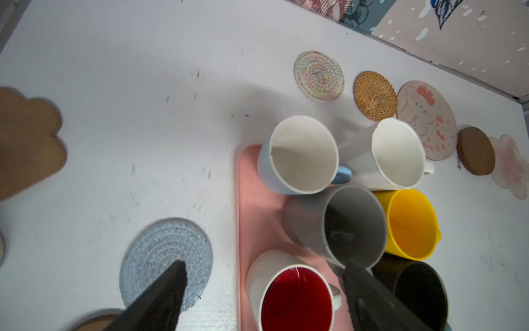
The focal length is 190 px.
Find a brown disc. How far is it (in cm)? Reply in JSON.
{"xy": [475, 150], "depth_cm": 43.1}
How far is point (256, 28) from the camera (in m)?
0.35
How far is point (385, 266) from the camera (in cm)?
23.2
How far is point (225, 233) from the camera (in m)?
0.26
